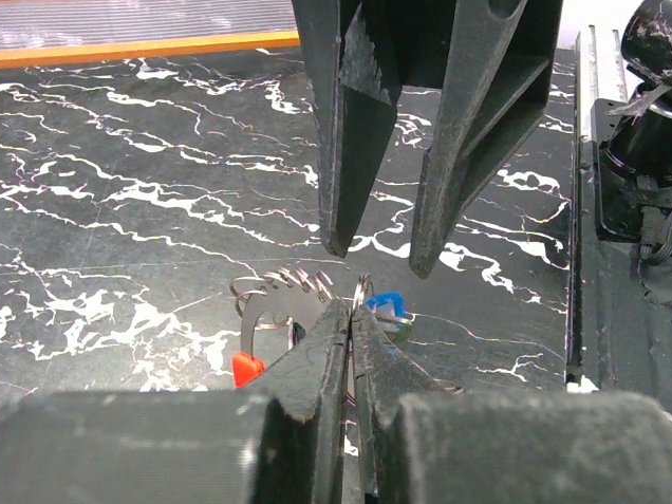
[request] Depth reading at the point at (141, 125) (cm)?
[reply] 40.7
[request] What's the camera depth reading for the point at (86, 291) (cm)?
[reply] 28.6
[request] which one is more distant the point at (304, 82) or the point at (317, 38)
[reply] point at (304, 82)
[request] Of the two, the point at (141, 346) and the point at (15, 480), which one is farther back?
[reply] point at (141, 346)
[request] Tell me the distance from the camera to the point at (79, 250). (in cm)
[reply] 30.7
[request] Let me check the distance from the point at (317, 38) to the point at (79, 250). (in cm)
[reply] 24.7
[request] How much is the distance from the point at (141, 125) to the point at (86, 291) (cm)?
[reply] 18.2
